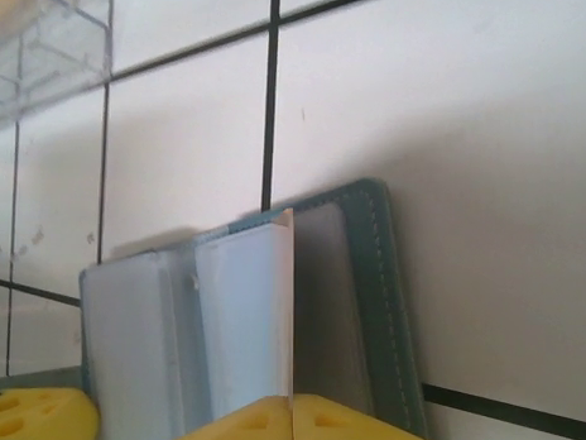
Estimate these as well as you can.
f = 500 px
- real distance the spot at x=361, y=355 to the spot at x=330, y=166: 5.1 cm
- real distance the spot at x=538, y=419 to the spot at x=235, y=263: 8.7 cm
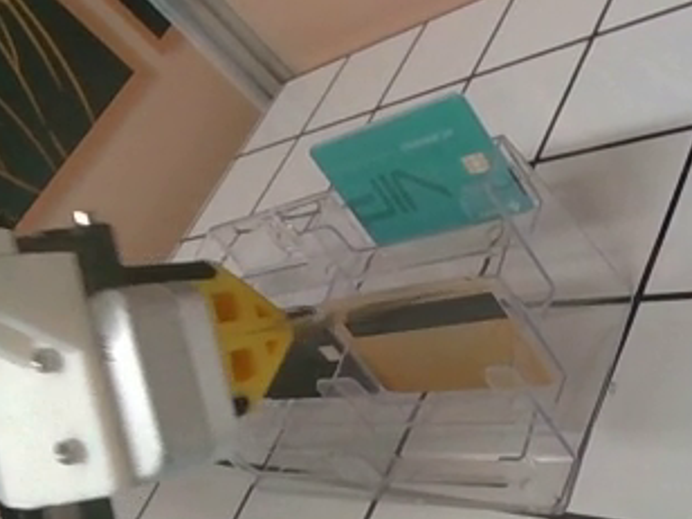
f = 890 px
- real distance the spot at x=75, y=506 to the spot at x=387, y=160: 18.7 cm
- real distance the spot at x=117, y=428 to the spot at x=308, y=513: 25.2 cm
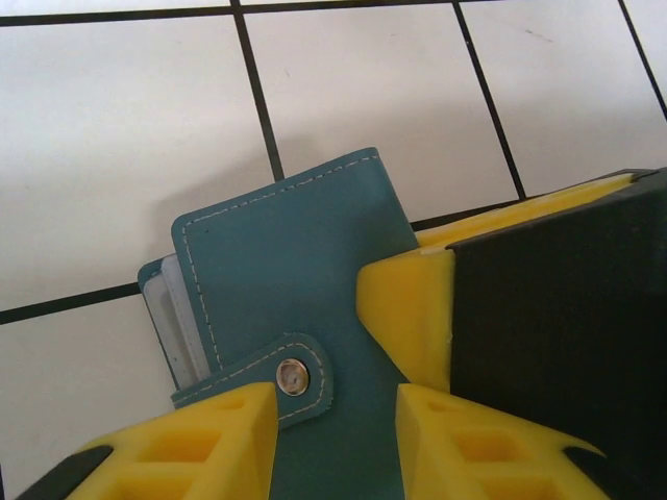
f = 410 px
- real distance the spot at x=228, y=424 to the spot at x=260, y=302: 4.6 cm
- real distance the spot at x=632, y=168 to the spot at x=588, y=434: 17.5 cm
